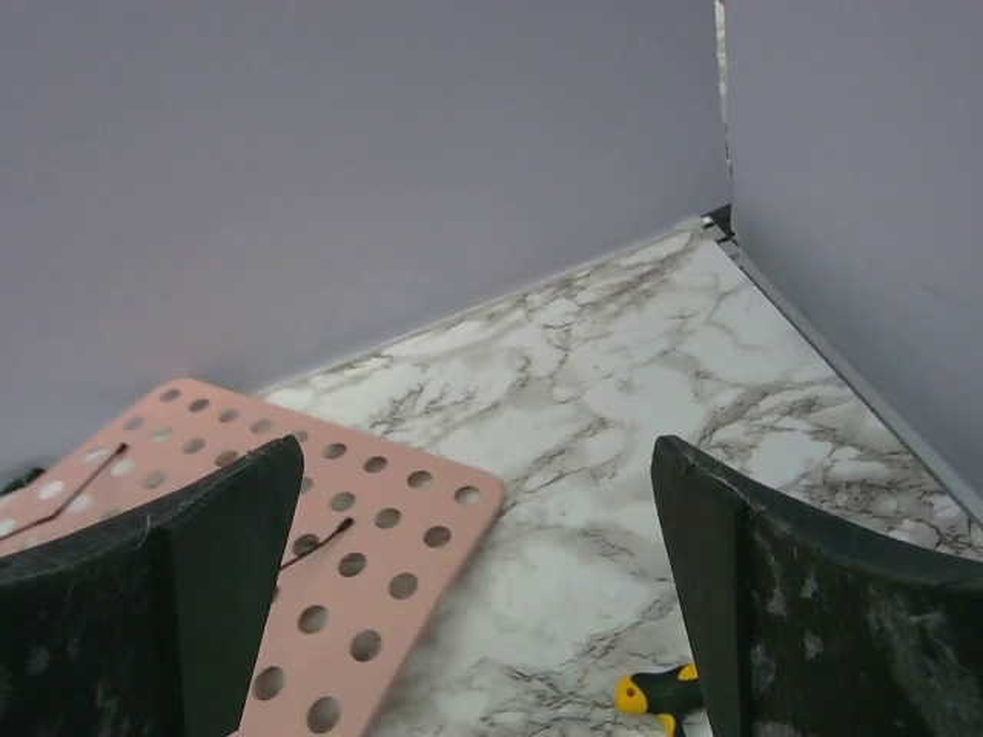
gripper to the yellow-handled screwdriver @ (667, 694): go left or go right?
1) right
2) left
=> 1
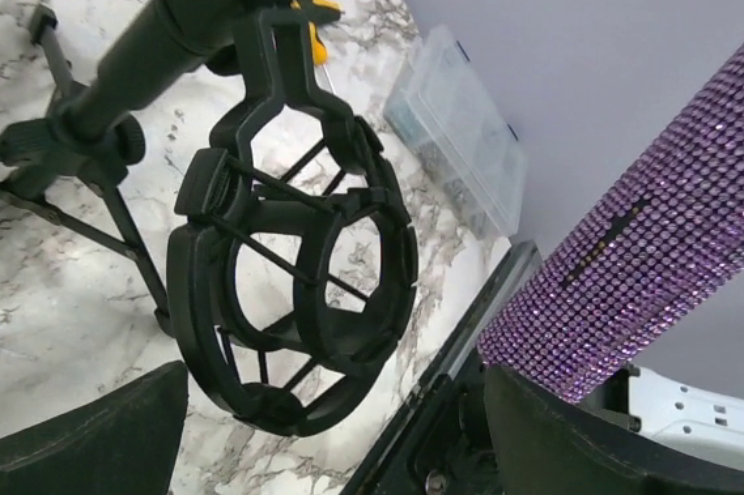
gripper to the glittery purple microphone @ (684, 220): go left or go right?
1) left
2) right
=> 2
